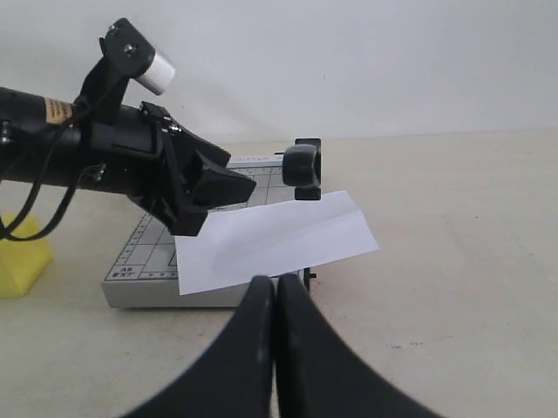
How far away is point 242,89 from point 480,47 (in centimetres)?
33.5

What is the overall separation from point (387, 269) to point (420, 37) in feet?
1.123

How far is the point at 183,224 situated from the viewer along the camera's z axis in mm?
316

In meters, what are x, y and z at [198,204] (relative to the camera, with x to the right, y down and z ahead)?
(-0.062, 0.010, 0.334)

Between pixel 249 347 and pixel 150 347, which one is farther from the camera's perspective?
pixel 150 347

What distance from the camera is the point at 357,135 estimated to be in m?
0.672

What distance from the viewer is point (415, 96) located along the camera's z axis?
62.9 cm

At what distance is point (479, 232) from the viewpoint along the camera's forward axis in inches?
17.64

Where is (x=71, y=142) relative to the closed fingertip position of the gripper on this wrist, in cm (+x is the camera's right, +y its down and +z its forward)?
(-13.4, -6.3, 16.1)

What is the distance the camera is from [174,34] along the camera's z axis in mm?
615

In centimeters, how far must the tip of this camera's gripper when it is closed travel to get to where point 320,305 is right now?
27.4

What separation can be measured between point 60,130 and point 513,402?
1.138 feet

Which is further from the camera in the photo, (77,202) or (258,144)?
(258,144)

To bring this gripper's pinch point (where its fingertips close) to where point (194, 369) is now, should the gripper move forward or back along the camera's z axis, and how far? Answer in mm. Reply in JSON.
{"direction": "back", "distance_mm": 48}

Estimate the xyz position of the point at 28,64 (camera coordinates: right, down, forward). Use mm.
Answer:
(-381, -194, 662)

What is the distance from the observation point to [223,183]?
1.137ft

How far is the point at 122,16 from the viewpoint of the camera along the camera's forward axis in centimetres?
60.9

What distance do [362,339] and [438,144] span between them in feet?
1.245

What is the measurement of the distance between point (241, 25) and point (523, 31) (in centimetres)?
37.4

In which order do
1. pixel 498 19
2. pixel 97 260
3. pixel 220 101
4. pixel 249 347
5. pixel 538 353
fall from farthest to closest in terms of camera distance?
pixel 220 101, pixel 498 19, pixel 97 260, pixel 538 353, pixel 249 347

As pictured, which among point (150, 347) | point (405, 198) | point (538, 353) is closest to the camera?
point (538, 353)

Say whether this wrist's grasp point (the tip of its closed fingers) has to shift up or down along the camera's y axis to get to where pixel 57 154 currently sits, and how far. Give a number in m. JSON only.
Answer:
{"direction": "up", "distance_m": 0.055}

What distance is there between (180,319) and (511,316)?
27.9 centimetres

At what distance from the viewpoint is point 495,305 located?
364mm

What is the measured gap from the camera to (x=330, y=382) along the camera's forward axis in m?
0.069

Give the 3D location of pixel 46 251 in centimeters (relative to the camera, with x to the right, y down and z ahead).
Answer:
(-25.1, 6.6, 47.1)
